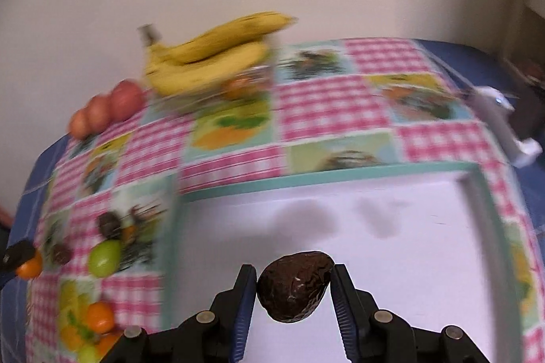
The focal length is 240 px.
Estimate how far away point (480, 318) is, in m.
0.146
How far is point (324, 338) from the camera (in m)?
0.168
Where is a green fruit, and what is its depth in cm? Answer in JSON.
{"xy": [105, 257], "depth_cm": 20.5}
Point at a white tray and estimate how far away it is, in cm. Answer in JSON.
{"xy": [416, 234], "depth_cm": 19.0}
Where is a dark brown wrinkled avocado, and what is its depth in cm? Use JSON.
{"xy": [290, 286], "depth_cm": 10.6}
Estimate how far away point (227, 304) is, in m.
0.083
